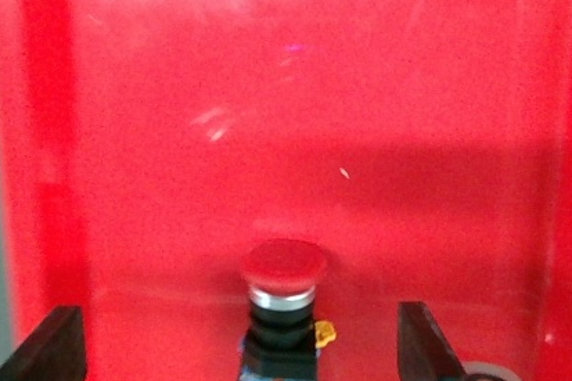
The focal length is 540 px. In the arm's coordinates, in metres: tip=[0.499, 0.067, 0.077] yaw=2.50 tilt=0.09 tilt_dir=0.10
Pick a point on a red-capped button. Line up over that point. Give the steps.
Red-capped button: at (283, 268)
Where the gripper would land: (268, 239)
Error right in the image ≈ 0.008 m
Error up in the image ≈ -0.010 m
Image right, in the arm's axes = (cos(yaw), sin(yaw)) = (cos(2.50), sin(2.50)) = (-0.801, 0.598)
Image up, in the arm's axes = (-sin(yaw), cos(yaw)) = (-0.598, -0.801)
Move = error right × image right + error up × image up = 0.008 × (-0.801, 0.598) + (-0.010) × (-0.598, -0.801) = (0.000, 0.013) m
Target = tip + move = (0.499, 0.067) + (0.000, 0.013) = (0.499, 0.080) m
Length of the move = √(0.000² + 0.013²) = 0.013 m
Lined up already (within 0.02 m)? 0.013 < 0.02, so yes
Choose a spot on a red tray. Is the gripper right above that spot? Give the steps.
Red tray: at (400, 71)
Where the gripper would land: (268, 239)
Error right in the image ≈ 0.060 m
Error up in the image ≈ 0.077 m
Image right, in the arm's axes = (cos(yaw), sin(yaw)) = (cos(2.50), sin(2.50)) = (-0.801, 0.598)
Image up, in the arm's axes = (-sin(yaw), cos(yaw)) = (-0.598, -0.801)
Move = error right × image right + error up × image up = 0.060 × (-0.801, 0.598) + 0.077 × (-0.598, -0.801) = (-0.094, -0.026) m
Target = tip + move = (0.499, 0.067) + (-0.094, -0.026) = (0.405, 0.041) m
Length of the move = √((-0.094)² + (-0.026)²) = 0.098 m
Lined up (within 0.02 m)? 0.098 ≥ 0.02, so no
